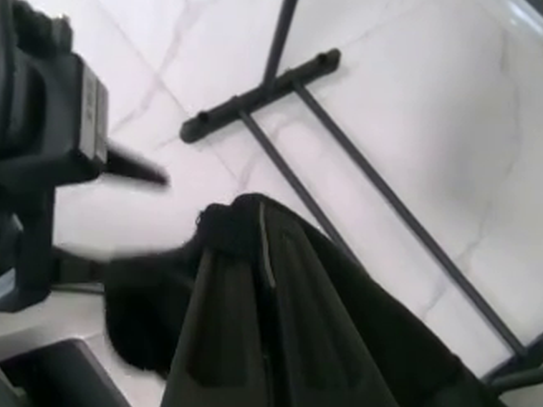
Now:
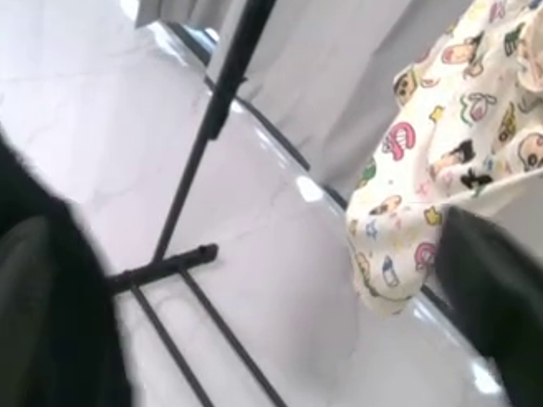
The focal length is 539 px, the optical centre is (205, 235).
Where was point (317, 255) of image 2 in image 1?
[466, 47]
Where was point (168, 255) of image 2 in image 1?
[281, 71]
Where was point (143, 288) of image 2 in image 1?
[254, 115]
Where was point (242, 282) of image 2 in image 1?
[372, 93]
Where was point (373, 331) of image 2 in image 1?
[540, 138]
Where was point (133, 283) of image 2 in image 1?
[242, 111]
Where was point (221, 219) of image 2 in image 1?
[341, 15]
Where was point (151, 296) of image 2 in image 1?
[265, 124]
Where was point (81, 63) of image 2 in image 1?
out of view
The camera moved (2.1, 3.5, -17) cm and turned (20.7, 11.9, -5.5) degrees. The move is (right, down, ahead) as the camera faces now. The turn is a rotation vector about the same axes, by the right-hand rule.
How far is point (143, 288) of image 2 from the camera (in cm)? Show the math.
In image 1: (254, 115)
Lens distortion: small
With the camera's turn undone = (254, 115) rotated by (-20.7, -11.9, 5.5) degrees = (142, 312)
Parallax in y = 312 - 288 = 24 px
Pixels from centre = 312 - 235 = 77 px
Depth = (focal length * move down - pixels from centre * move ahead) / parallax = (539 * 3.5 - 77 * (-17)) / 24 = (1886.5 - (-1309)) / 24 = 3195.5 / 24 = 133.1 cm
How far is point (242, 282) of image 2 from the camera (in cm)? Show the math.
In image 1: (372, 93)
Lens distortion: small
With the camera's turn undone = (372, 93) rotated by (-20.7, -11.9, 5.5) degrees = (255, 303)
Parallax in y = 303 - 282 = 21 px
Pixels from centre = 303 - 235 = 68 px
Depth = (focal length * move down - pixels from centre * move ahead) / parallax = (539 * 3.5 - 68 * (-17)) / 21 = (1886.5 - (-1156)) / 21 = 3042.5 / 21 = 144.9 cm
